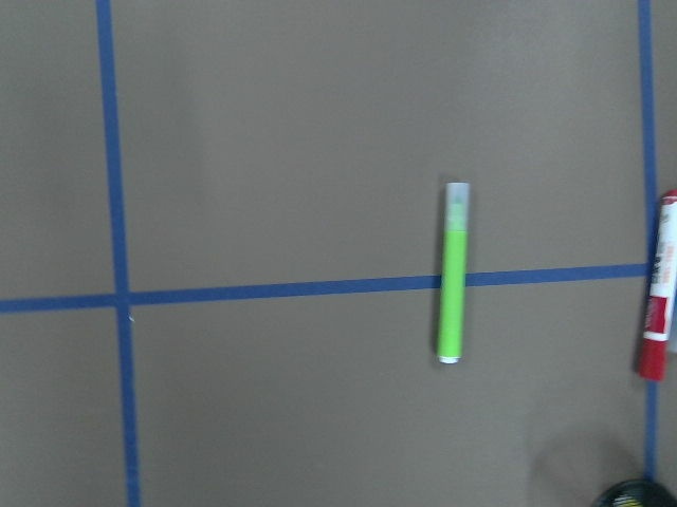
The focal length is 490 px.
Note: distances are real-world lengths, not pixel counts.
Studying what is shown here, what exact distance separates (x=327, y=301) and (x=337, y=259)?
0.03 m

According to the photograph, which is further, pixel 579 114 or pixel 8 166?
pixel 579 114

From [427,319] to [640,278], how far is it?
175 mm

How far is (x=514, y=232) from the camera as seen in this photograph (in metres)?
0.38

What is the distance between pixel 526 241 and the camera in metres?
0.38

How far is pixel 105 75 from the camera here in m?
0.35

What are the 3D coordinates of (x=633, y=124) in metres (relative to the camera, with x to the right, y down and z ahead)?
(0.231, -0.104, 0.384)

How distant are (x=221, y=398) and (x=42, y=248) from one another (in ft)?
0.56

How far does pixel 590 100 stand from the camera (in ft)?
1.25

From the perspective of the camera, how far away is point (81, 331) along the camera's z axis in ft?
1.19

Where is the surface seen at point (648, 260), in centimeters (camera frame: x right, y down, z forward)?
(24.7, 0.4, 39.0)

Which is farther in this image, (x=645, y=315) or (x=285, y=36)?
(x=645, y=315)

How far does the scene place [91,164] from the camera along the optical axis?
1.174ft

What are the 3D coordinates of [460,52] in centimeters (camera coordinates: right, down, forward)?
(9.2, -15.4, 37.2)

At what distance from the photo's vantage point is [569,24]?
0.38m

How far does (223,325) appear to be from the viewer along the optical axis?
0.37 m

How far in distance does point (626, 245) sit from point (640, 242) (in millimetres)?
12

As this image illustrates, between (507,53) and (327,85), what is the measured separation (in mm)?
140

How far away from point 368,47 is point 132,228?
221 millimetres

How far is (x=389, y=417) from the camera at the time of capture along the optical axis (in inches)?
15.11
